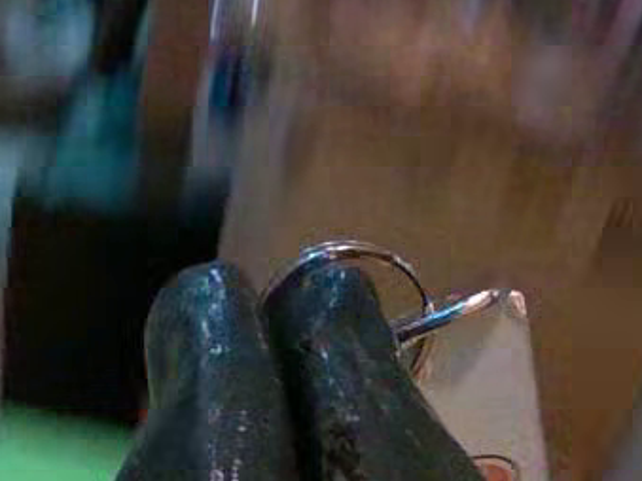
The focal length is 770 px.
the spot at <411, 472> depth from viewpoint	2.5 in
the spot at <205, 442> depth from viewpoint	2.5 in
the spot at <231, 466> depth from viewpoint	2.4 in
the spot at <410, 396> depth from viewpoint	2.9 in
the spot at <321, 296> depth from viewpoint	3.5 in
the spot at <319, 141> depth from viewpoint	19.7 in
